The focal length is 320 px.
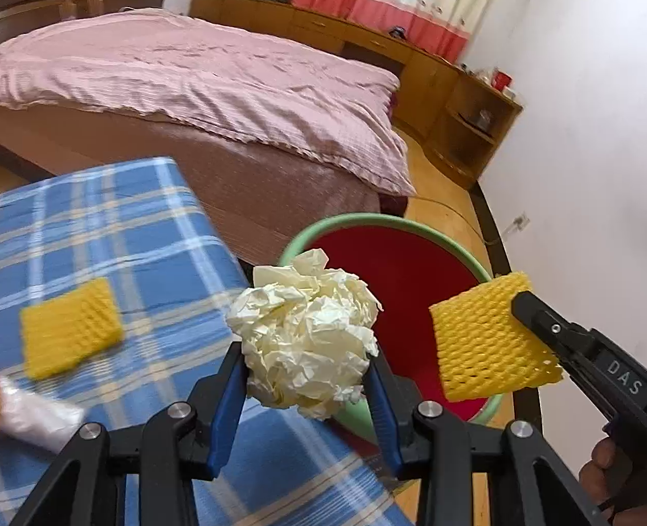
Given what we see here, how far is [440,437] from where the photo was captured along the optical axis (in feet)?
0.217

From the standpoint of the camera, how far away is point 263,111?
667 mm

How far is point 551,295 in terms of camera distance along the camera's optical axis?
1.053 meters

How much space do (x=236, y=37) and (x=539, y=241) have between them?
1.995m

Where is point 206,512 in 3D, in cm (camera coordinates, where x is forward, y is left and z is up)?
(12.8, 6.5, -14.3)

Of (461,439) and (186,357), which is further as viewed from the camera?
(186,357)

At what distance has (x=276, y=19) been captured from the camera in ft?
7.475

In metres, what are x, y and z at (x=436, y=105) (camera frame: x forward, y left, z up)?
(2.355, -0.986, 1.357)

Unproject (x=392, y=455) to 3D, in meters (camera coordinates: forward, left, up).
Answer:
(0.070, -0.019, -0.050)

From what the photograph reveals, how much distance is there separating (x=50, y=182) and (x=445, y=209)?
1932 mm

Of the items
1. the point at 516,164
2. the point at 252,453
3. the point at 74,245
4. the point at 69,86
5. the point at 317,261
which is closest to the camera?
the point at 317,261

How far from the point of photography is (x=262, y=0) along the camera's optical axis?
2166 mm

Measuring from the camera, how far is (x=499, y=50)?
211.8cm

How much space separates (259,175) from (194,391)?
639 millimetres

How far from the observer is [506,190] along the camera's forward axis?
5.545 ft

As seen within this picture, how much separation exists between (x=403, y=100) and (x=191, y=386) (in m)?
2.914

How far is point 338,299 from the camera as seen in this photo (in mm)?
122

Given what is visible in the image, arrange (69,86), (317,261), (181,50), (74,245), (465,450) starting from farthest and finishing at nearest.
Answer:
(181,50) > (69,86) > (74,245) > (317,261) > (465,450)

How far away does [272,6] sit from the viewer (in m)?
2.199

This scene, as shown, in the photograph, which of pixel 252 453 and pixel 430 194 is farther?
pixel 430 194

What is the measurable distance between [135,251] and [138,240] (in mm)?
15

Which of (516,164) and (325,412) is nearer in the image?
(325,412)

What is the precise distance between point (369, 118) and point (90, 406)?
0.784m
